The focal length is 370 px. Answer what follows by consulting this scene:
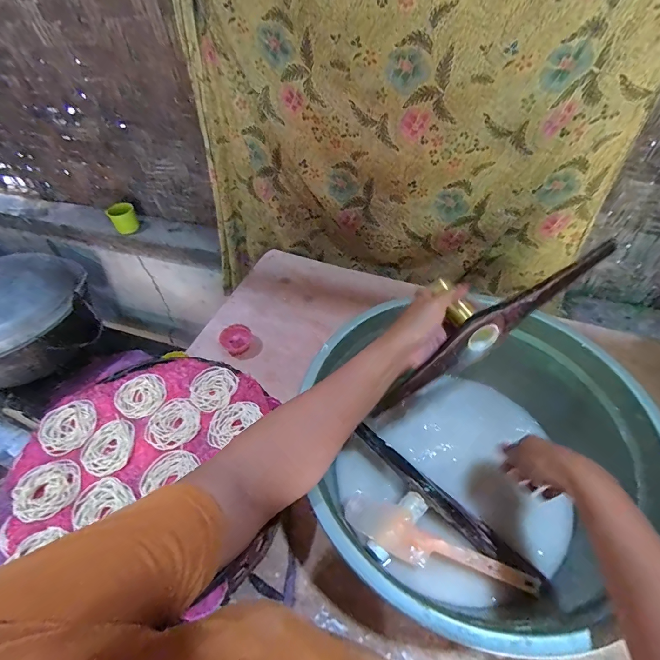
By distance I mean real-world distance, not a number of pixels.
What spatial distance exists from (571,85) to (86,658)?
812mm

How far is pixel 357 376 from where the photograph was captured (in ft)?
1.307

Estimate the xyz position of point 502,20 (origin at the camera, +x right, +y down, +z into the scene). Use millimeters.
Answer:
(241, -434, 519)

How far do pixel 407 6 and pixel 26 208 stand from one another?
1.594 m

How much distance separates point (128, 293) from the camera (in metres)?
1.363

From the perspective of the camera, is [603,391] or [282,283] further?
[282,283]

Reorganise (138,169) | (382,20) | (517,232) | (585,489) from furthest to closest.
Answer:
(138,169) > (517,232) > (382,20) > (585,489)

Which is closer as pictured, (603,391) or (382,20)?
(603,391)

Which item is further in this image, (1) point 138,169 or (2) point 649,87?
(1) point 138,169

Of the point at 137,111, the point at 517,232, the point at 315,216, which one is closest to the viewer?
the point at 517,232

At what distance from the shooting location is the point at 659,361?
667mm

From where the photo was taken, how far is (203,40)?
2.296 feet

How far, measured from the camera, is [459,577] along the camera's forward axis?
18.35 inches

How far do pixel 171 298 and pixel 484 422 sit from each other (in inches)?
44.25

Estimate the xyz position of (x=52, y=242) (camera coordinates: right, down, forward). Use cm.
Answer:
(-99.7, -31.5, 133.2)

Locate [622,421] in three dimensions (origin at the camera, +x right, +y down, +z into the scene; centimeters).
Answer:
(36.3, 11.4, 46.0)

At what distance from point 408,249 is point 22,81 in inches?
46.69

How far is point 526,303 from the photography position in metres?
0.402

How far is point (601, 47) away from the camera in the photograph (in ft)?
1.714

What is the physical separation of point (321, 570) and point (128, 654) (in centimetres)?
33.5

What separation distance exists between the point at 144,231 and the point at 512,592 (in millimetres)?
1292

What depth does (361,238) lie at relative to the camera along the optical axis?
88.4cm

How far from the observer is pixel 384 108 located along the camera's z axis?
655 millimetres
